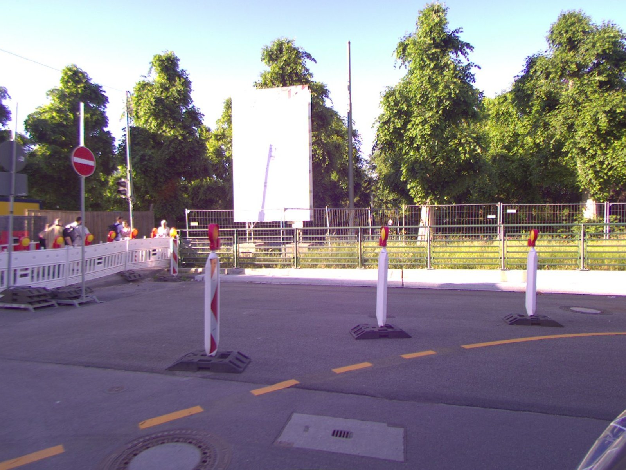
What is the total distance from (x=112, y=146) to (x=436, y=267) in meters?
16.4

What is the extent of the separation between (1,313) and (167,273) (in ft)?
17.6

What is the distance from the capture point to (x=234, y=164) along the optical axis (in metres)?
14.9

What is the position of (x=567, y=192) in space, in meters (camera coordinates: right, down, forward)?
(25.08, -4.09, 38.45)

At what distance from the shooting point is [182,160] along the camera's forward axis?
2003 cm

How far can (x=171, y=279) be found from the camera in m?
11.6

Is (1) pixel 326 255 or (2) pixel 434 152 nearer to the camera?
(1) pixel 326 255

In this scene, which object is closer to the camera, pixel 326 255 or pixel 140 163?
pixel 326 255

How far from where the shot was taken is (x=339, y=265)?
1218cm

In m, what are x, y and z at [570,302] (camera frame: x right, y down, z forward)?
(5.40, 1.36, 8.20)

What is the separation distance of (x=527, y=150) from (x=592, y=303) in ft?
59.6

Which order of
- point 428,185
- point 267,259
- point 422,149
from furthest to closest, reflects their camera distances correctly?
point 428,185 > point 422,149 > point 267,259

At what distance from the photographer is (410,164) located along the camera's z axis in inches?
666

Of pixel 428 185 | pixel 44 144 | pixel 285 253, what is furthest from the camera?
pixel 44 144

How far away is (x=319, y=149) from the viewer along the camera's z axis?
56.6 ft

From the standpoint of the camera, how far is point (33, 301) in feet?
24.4

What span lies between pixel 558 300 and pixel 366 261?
526 centimetres

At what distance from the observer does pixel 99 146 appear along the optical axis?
75.1ft

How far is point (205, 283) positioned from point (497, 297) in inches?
293

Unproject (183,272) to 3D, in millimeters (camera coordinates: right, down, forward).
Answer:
(-4093, 1150, 12249)

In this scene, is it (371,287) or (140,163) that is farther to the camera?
(140,163)

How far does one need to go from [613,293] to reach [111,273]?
13282 millimetres

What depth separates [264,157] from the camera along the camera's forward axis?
14658 millimetres
